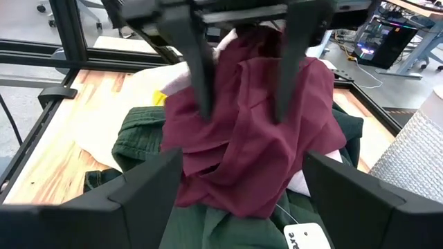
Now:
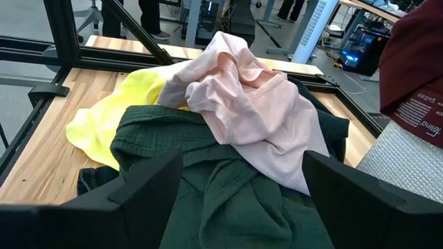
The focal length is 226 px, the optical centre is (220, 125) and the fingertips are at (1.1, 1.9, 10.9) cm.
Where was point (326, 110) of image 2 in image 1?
[338, 108]
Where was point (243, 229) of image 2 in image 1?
[248, 240]
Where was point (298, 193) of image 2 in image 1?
[308, 198]
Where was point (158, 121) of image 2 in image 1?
[162, 124]
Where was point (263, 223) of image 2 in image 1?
[269, 234]
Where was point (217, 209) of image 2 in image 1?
[220, 220]
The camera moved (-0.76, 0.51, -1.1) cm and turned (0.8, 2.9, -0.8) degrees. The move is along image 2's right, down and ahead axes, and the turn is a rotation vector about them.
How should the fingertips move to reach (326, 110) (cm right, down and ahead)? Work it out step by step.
Same point in image 1: (338, 108)
Lens distortion: small
With the camera's turn undone = (338, 108) rotated by (-0.8, -2.9, 0.8) degrees = (324, 113)
Shift in y = 113 - 110 = 3 px, too small to triangulate
Depth ≈ 32.7 cm
Right of the camera ≈ 15.5 cm
Down from the camera ≈ -2.2 cm
From the fingertips = (right, down, depth) - fingertips = (15.5, -2.2, 32.7) - (1.1, 1.9, 10.9) = (14.4, -4.1, 21.8) cm
Between the fingers? no
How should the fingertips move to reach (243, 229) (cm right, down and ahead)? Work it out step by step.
Same point in image 1: (248, 240)
Lens distortion: small
With the camera's turn undone = (248, 240) rotated by (-0.8, -2.9, 0.8) degrees = (235, 244)
Shift in y = 244 - 229 = 15 px
Pixels from centre = 244 - 125 = 119 px
Depth = (focal length × move down - pixels from centre × move ahead) / shift = (226 × 0.51 - 119 × (-1.1)) / 15 = (115.26 - (-130.9)) / 15 = 246.16 / 15 = 16.4 cm
Right of the camera ≈ 1.7 cm
Down from the camera ≈ 7.7 cm
From the fingertips = (right, down, depth) - fingertips = (1.7, 7.7, 16.4) - (1.1, 1.9, 10.9) = (0.6, 5.8, 5.5) cm
Between the fingers? no
